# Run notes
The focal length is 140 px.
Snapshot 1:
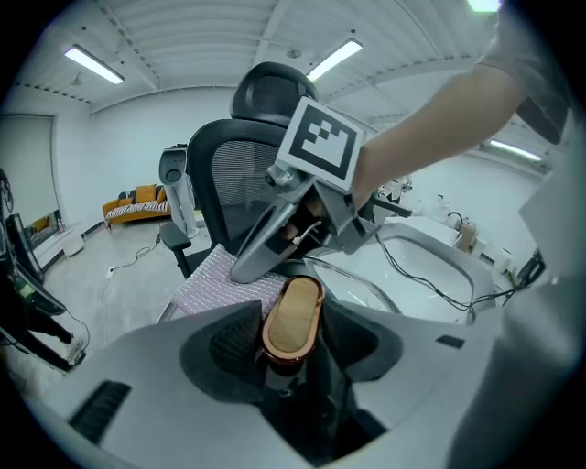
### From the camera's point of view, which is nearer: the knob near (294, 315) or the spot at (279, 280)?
The knob near (294, 315)

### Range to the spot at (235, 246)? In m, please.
Roughly 0.292 m

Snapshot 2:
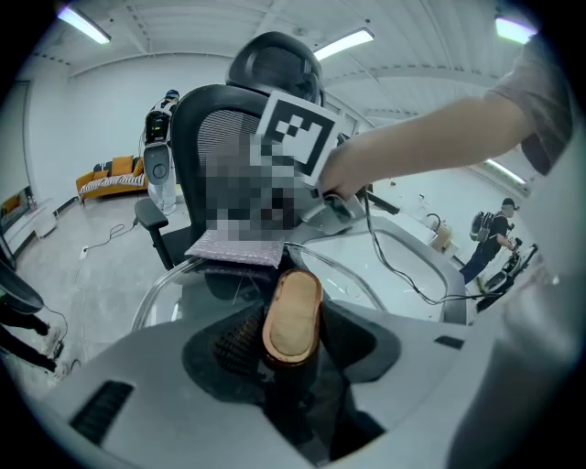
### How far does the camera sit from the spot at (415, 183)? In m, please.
Roughly 3.197 m

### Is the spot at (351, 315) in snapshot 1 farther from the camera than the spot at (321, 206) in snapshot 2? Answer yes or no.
No

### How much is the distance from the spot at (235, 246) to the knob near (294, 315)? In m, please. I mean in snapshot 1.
Roughly 0.241 m

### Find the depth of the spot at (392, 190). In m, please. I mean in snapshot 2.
Roughly 3.821 m

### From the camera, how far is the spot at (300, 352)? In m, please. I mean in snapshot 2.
Roughly 0.078 m

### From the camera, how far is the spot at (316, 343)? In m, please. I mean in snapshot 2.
Roughly 0.077 m

